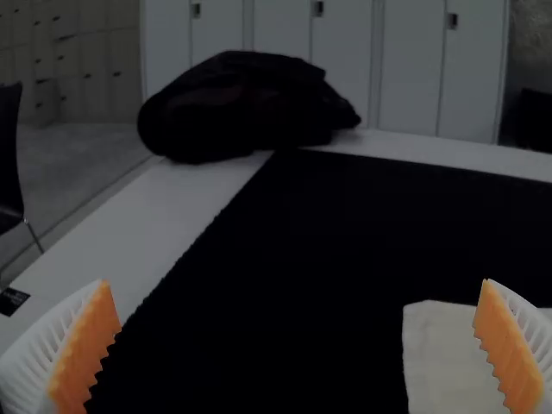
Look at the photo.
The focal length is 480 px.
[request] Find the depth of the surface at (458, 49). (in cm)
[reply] 308.5 centimeters from the camera.
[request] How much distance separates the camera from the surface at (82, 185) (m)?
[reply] 2.918 meters from the camera.
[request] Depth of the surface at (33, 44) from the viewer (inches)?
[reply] Maybe 143.9 inches.
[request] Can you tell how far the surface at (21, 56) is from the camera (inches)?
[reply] Estimated at 146.0 inches.
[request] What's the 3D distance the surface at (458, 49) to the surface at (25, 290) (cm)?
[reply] ~326.2 centimeters
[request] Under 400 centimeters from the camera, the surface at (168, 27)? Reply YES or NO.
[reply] YES
